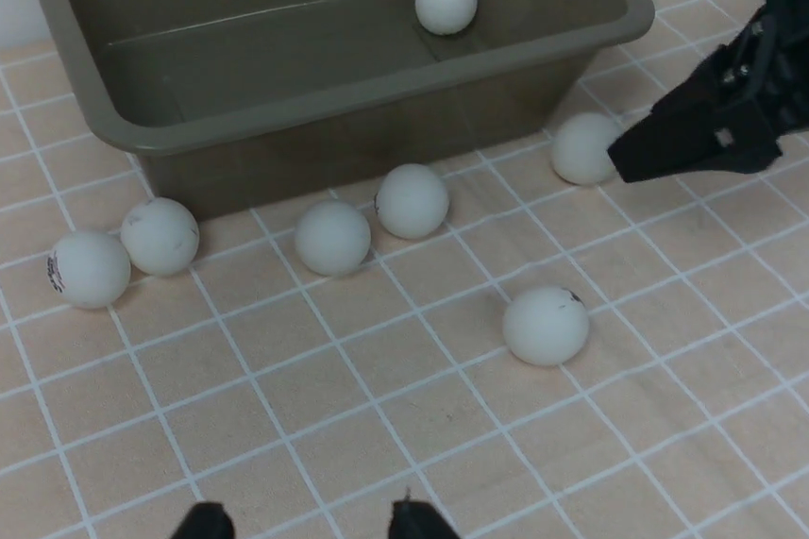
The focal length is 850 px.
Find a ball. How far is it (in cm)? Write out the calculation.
Location: (87, 261)
Edges: (47, 269), (130, 269)
Span in pixels = 130 - 47 = 83 px
Actual span ≈ 3.9 cm
Depth = focal length * actual span / span in pixels = 850 * 3.9 / 83 = 39.9 cm
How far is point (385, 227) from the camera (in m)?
0.461
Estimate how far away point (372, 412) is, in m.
0.409
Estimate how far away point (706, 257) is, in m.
0.474
